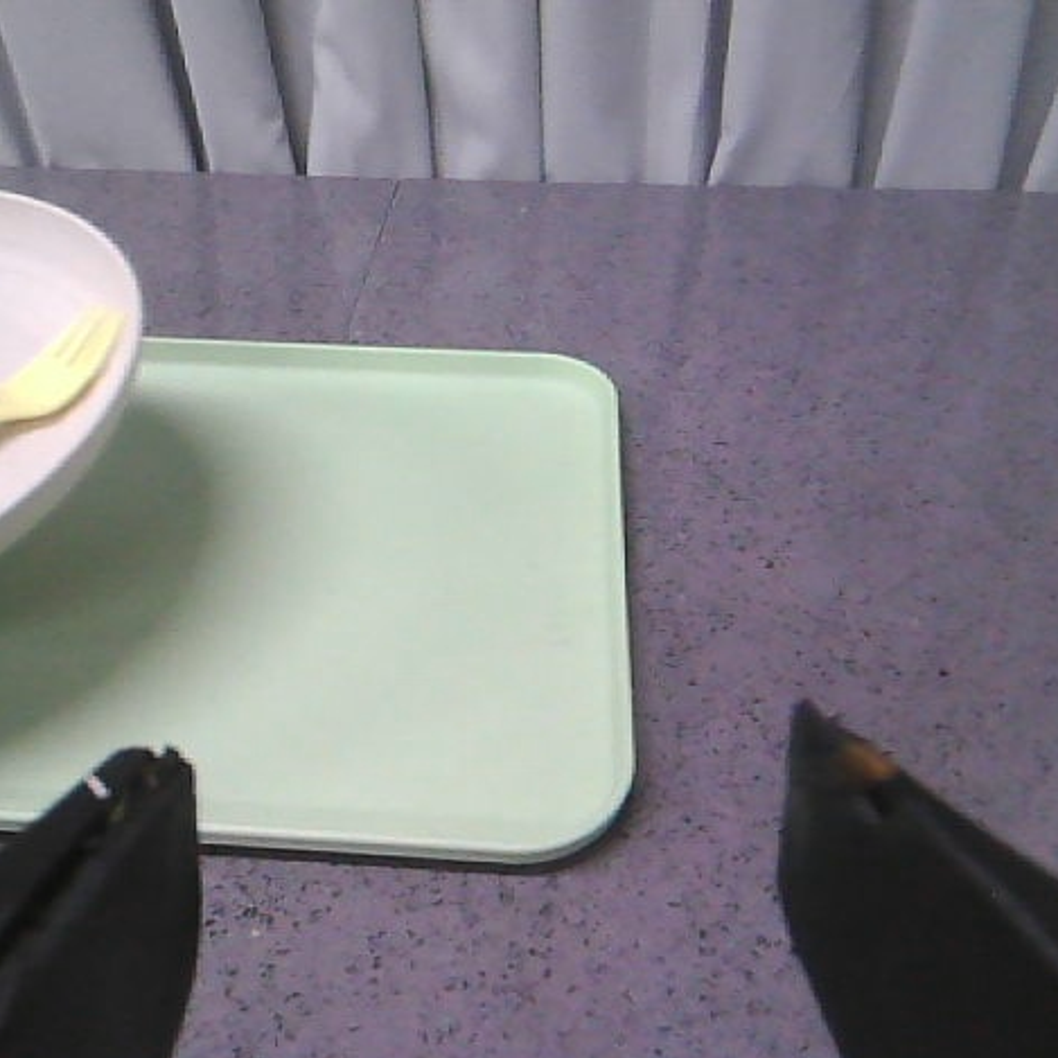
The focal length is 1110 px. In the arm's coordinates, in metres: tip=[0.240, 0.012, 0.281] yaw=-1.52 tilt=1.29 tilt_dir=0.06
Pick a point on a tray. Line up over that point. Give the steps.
Tray: pixel (328, 574)
Spot straight below the gripper: below the image
Gap right in the image: about -0.059 m
Gap up in the image: about 0.235 m
Image right, in the arm's axes = (cos(yaw), sin(yaw)) = (cos(-1.52), sin(-1.52)) = (0.051, -0.999)
Image up, in the arm's axes = (-sin(yaw), cos(yaw)) = (0.999, 0.051)
Move = gap right * image right + gap up * image up = -0.059 * (0.051, -0.999) + 0.235 * (0.999, 0.051) = (0.232, 0.071) m
Goal = tip + move = (0.240, 0.012) + (0.232, 0.071) = (0.472, 0.083) m
Distance to move = sqrt(0.232^2 + 0.071^2) = 0.243 m
Lined up before moving (within 0.02 m)? 0.243 >= 0.02, so no
